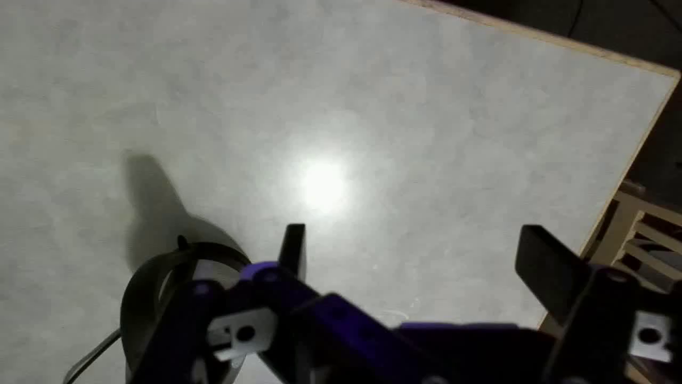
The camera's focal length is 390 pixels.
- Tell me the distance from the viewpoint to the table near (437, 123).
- Close to 0.550 meters.
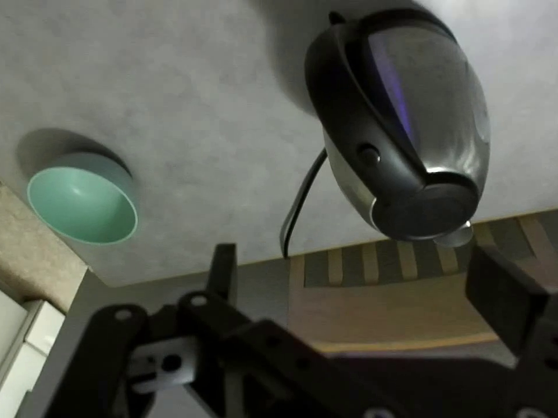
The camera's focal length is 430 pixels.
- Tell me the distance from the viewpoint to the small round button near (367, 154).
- Close to 0.307 meters.
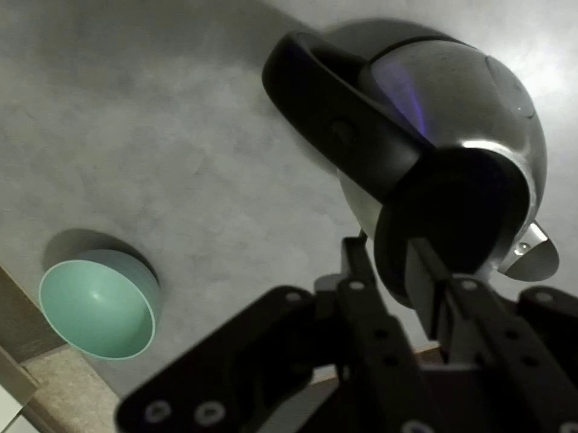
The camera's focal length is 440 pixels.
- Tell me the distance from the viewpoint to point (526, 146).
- Close to 0.244 meters.
